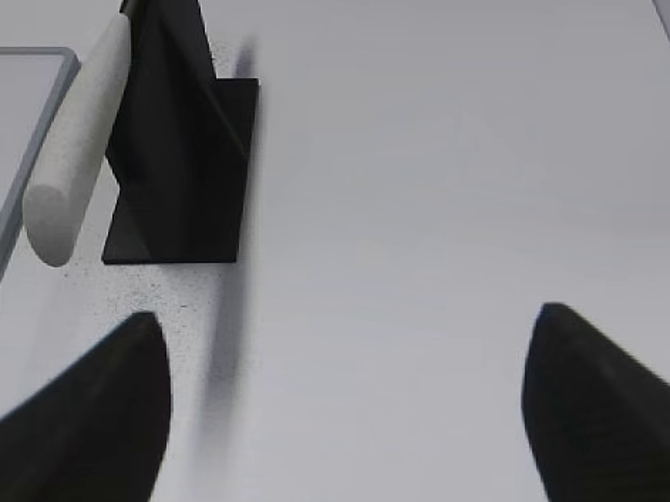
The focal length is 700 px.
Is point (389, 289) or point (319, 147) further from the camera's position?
point (319, 147)

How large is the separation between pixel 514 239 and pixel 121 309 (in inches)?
8.89

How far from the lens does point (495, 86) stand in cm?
47.6

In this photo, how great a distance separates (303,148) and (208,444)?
0.644 feet

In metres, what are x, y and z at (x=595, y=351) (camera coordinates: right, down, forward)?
(0.037, 0.014, 0.099)

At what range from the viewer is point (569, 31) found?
50.3 centimetres

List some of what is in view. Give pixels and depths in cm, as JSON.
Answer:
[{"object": "stand", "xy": [185, 134], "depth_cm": 39.7}, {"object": "knife", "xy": [78, 148], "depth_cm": 26.9}]

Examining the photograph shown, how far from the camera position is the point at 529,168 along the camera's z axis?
434mm

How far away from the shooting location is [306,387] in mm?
361

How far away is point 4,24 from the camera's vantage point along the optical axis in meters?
0.534

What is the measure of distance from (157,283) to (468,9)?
1.023 feet

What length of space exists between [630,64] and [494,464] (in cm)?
30.4

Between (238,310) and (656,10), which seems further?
(656,10)

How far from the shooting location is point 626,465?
0.275ft

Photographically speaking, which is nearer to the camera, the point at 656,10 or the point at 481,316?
the point at 481,316

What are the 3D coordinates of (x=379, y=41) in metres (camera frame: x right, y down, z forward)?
(0.032, -0.154, 0.507)

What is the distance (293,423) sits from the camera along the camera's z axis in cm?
35.0

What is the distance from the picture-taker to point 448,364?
1.193 ft
